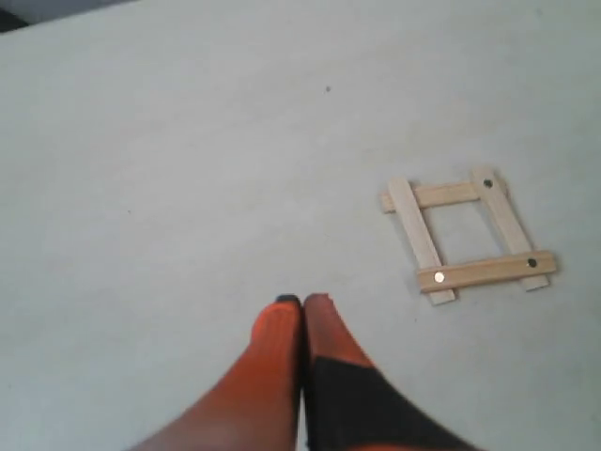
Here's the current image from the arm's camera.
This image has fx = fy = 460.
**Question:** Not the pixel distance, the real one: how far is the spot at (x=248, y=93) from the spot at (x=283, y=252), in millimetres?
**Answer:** 175 mm

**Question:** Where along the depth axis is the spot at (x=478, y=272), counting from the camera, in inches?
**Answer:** 14.3 in

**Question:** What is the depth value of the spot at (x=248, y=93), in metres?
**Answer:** 0.463 m

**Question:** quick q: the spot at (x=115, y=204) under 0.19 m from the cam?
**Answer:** no

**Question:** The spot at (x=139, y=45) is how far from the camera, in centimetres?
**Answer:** 49.2 cm

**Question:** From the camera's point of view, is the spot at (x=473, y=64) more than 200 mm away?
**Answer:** yes

